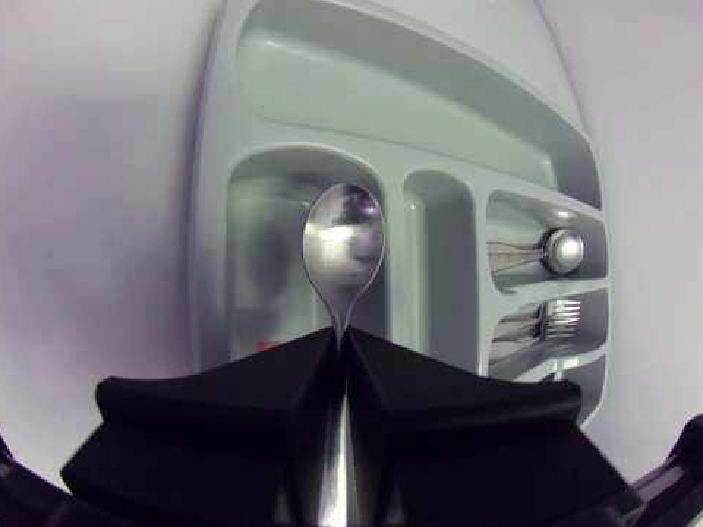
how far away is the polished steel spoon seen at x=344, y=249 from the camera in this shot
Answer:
4.2 inches
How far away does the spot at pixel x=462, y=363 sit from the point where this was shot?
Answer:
5.9 inches
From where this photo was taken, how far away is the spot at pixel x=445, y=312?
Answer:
6.2 inches
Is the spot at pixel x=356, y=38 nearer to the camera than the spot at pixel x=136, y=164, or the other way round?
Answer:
the spot at pixel x=136, y=164
